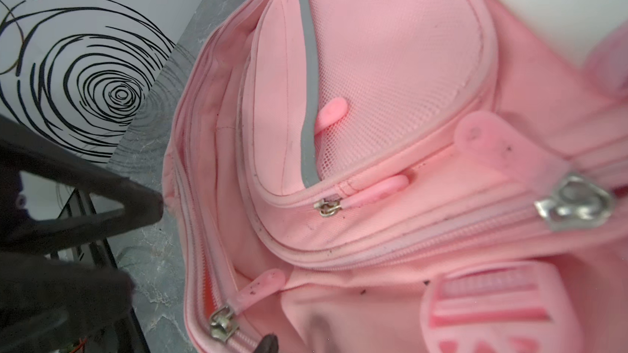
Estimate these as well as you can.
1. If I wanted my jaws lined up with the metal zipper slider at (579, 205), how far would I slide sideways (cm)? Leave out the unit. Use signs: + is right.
6.0
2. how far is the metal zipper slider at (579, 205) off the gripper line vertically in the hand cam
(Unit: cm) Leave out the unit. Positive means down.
-5.4
